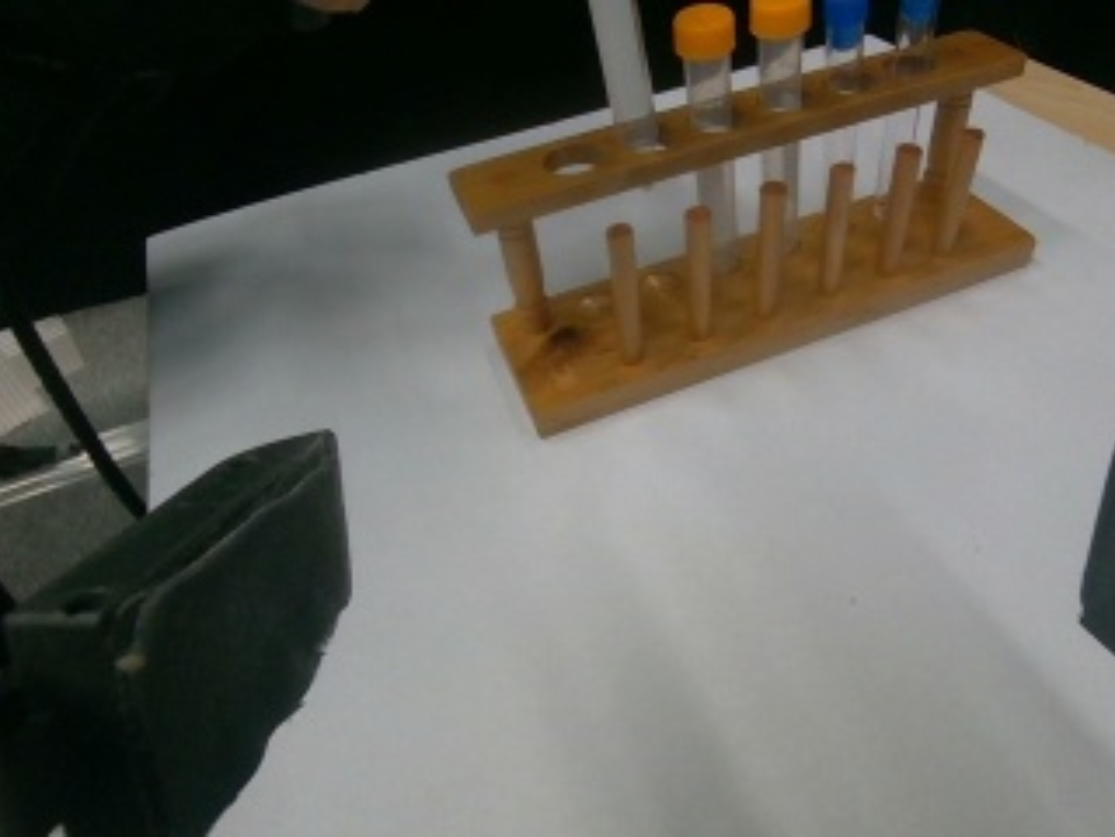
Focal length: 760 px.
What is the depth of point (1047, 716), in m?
0.209
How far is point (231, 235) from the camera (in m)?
0.434
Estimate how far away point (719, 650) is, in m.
0.232
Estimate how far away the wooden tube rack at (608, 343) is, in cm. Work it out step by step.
True span ≈ 19.3 cm
Edge pixels: (517, 297), (975, 163)
Apparent span = sqrt((975 - 517)^2 + (297 - 163)^2) = 477 px
Depth = focal length * true span / apparent span = 760 * 19.3 / 477 = 30.8 cm
